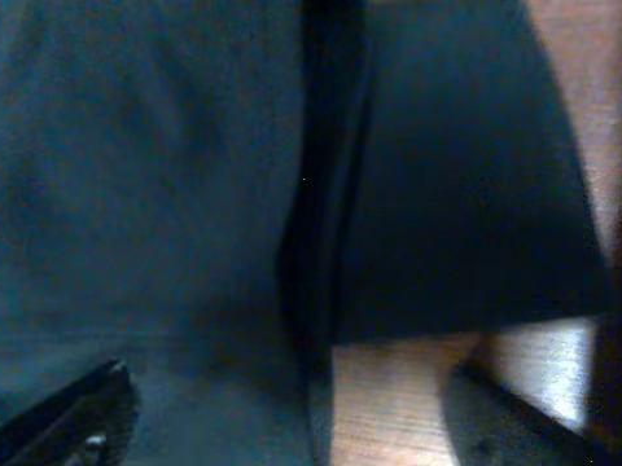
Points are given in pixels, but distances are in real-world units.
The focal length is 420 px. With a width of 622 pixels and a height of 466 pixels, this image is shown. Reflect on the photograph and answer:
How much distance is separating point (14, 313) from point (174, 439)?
6.3 cm

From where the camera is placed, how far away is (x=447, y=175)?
91 mm

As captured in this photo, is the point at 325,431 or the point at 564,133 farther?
the point at 325,431

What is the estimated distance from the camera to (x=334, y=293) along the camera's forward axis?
0.100m

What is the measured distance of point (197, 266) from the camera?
0.352 feet

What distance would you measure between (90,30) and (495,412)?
0.423 feet

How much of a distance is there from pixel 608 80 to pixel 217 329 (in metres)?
0.102

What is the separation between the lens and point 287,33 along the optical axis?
9.3 cm

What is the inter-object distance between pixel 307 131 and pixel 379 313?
0.149 ft

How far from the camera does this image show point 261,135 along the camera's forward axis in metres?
0.098

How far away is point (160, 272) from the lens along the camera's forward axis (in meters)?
0.110

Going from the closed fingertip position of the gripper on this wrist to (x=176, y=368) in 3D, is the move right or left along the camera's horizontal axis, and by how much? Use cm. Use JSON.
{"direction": "left", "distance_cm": 3.2}

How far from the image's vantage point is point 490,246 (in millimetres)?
91

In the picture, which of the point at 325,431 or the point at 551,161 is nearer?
the point at 551,161

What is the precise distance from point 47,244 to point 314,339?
8.3cm

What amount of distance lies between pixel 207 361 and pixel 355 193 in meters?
0.059

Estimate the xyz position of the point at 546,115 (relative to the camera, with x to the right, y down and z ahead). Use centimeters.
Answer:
(4.6, -2.3, 8.4)

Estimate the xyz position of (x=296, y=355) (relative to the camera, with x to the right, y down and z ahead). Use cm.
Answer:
(-0.4, 3.1, 10.6)

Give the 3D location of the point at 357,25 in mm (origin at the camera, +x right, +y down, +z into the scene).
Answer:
(10, -44, 88)

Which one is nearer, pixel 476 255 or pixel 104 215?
pixel 476 255

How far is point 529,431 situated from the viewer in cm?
6.6

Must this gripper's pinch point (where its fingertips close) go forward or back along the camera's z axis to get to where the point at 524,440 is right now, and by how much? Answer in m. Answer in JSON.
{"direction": "back", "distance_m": 0.027}

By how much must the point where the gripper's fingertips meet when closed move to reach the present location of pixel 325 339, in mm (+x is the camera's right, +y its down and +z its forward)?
(9, -8, 8)

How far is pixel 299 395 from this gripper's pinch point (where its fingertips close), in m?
0.014

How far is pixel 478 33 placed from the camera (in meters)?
0.084
